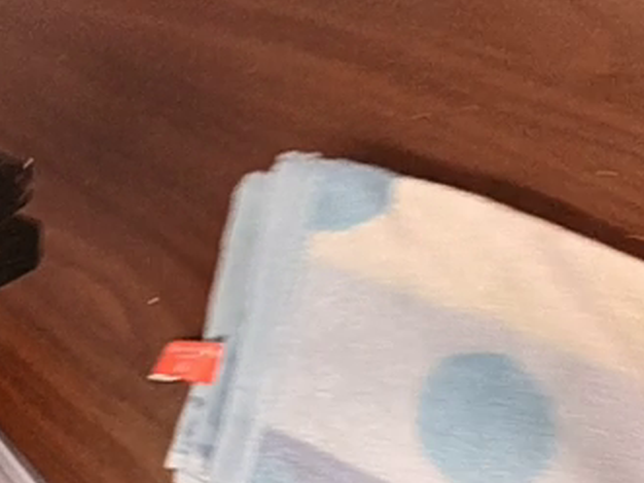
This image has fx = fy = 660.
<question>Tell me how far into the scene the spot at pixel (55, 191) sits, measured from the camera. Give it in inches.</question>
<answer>About 12.3 inches.</answer>
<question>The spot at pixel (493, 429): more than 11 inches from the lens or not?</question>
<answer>no</answer>
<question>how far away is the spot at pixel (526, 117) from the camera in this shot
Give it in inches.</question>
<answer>8.6 inches from the camera.</answer>
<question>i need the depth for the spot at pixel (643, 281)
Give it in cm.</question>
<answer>About 17.3 centimeters from the camera.</answer>
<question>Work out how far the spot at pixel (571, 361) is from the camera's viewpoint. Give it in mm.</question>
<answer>It's roughly 180 millimeters from the lens.</answer>
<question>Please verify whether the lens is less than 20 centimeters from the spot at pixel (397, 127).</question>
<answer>no</answer>
